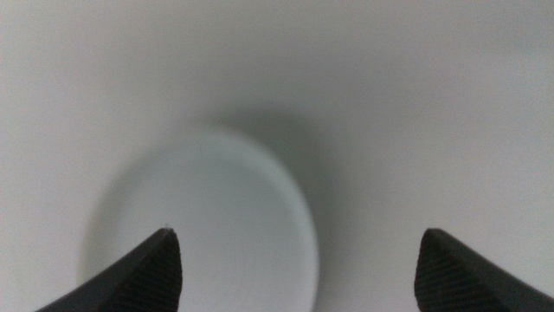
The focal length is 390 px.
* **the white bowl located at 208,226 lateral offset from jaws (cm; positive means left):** 5.7
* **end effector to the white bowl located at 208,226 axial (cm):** 15.4
